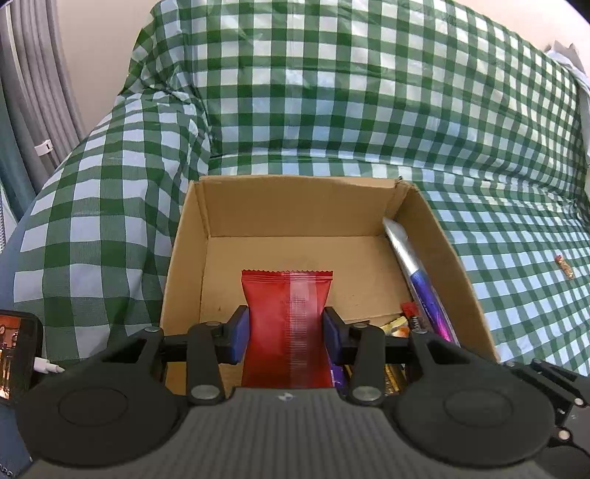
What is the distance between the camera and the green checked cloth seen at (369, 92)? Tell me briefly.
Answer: Maybe 46.1 cm.
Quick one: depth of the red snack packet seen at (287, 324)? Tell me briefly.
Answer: It's 14.8 cm away.
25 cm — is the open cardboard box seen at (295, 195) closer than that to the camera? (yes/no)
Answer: No.
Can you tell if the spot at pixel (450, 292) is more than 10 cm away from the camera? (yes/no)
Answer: Yes.
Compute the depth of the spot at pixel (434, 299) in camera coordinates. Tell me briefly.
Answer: Looks like 27.9 cm.
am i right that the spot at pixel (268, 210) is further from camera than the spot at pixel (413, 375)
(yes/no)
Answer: Yes.
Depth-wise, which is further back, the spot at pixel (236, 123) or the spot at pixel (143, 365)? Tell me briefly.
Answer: Looks like the spot at pixel (236, 123).
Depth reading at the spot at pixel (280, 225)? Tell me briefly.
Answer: Looks like 37.3 cm.
